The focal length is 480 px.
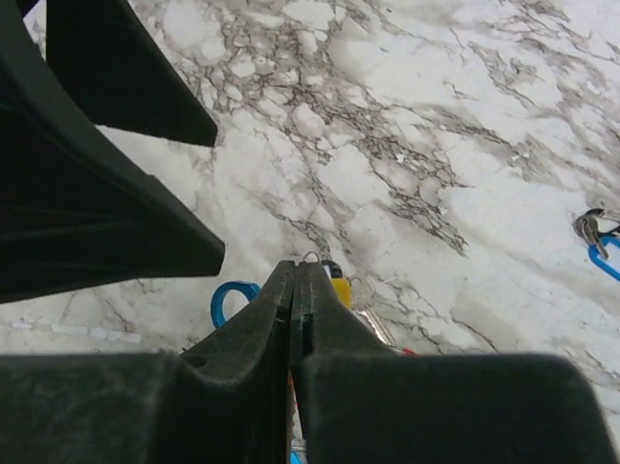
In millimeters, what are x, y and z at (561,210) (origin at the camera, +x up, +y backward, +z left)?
(15, -327, -176)

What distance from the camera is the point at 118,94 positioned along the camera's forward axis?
0.21 metres

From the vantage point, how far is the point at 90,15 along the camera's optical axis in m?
0.19

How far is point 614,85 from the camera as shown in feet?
1.25

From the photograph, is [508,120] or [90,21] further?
[508,120]

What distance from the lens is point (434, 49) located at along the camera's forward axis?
42.0cm

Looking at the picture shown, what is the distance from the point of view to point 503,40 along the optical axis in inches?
16.55

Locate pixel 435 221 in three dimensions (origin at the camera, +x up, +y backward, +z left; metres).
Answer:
(0.007, -0.330, -0.088)

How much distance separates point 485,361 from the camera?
0.03 metres

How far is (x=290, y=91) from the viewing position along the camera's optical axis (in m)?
0.41

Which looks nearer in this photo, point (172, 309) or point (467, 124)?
point (172, 309)

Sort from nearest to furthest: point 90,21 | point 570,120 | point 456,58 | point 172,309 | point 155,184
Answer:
1. point 155,184
2. point 90,21
3. point 172,309
4. point 570,120
5. point 456,58

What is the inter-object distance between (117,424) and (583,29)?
1.675ft

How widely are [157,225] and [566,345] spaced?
250 millimetres

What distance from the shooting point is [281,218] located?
342 millimetres

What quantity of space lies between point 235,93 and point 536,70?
26.2 cm

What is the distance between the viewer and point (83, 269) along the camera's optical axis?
0.15 metres

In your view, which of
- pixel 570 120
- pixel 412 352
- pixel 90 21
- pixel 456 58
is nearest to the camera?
pixel 90 21

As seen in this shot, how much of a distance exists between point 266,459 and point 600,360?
27.7cm

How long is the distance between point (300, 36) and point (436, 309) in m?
0.29

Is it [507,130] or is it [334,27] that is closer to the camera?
[507,130]

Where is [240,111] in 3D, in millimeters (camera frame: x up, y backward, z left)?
(103, -399, 59)

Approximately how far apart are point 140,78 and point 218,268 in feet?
0.33
